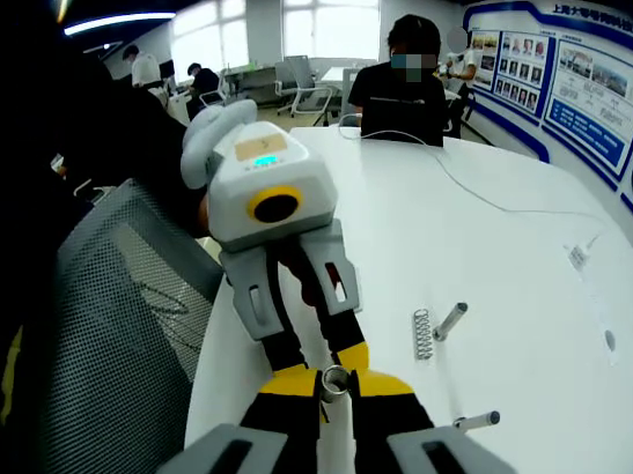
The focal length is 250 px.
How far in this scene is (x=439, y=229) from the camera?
0.328 meters

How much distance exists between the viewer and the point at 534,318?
20.3cm

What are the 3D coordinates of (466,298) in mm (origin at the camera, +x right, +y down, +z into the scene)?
(175, 71, 239)

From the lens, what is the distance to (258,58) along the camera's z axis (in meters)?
3.391

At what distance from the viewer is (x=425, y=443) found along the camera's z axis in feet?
0.133

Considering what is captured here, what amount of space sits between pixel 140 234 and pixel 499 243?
0.479m

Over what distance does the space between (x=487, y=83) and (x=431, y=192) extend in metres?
3.734

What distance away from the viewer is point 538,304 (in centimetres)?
21.5

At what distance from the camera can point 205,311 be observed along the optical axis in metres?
0.274

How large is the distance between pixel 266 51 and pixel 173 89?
1.737m

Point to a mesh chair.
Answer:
[126,317]

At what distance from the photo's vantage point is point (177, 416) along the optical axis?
180 millimetres

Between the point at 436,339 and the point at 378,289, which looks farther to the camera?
the point at 378,289

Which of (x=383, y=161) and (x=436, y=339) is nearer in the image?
(x=436, y=339)

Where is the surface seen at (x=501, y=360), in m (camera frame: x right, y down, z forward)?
(0.194, 0.128, 0.177)

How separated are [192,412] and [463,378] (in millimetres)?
265

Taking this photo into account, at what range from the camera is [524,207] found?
0.373 meters

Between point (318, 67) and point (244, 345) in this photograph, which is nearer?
point (244, 345)
